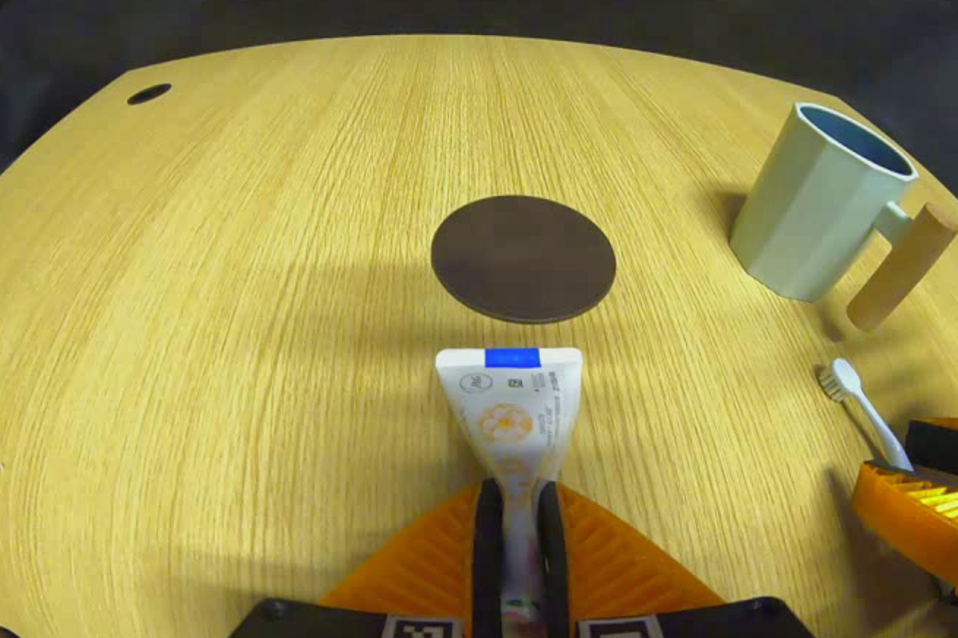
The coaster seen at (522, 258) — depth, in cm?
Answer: 22.1 centimetres
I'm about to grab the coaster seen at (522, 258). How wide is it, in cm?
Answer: 8.9 centimetres
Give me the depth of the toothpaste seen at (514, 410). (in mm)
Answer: 128 millimetres
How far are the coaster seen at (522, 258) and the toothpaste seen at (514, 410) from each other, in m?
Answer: 0.109 metres
